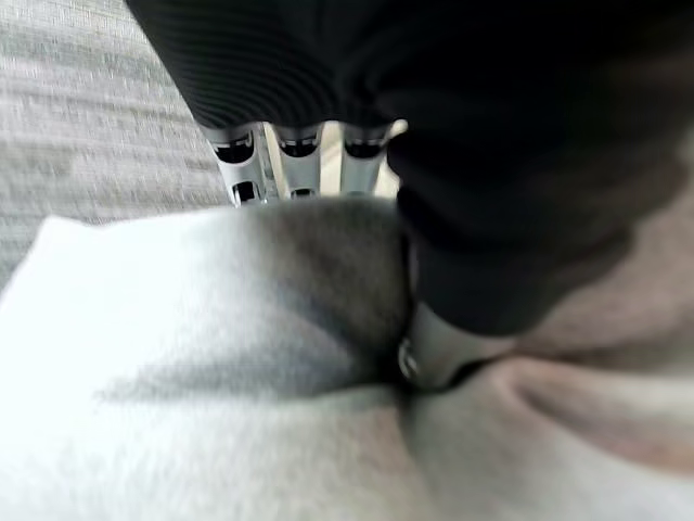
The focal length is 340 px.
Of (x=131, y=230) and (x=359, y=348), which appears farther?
(x=131, y=230)

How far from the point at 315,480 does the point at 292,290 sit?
0.146 feet

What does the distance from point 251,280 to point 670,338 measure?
96 millimetres

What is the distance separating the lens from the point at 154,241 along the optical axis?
0.102m

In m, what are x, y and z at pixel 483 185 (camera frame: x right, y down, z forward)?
(0.018, -0.013, 0.046)

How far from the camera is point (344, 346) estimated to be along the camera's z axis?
88 mm

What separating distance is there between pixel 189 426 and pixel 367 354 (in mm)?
45

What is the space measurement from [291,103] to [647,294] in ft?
0.257

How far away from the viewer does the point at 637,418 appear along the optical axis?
0.065 metres

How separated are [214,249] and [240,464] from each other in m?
0.056

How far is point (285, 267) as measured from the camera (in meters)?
0.092

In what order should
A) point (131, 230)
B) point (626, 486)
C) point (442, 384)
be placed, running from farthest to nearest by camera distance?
point (131, 230) → point (442, 384) → point (626, 486)

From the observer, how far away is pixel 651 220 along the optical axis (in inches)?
2.20

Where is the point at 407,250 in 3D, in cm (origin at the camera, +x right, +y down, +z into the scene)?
(1.5, -0.8, 9.3)

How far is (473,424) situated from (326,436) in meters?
0.034

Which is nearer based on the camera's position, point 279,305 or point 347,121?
point 347,121

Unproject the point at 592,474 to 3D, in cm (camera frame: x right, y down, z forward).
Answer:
(4.7, 3.8, 6.6)

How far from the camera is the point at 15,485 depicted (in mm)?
73

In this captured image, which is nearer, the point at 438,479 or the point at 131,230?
the point at 438,479

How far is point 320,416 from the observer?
0.082 metres

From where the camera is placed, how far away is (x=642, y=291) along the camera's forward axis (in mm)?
67

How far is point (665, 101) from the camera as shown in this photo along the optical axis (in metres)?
0.035

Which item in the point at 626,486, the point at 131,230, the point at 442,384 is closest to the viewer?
the point at 626,486
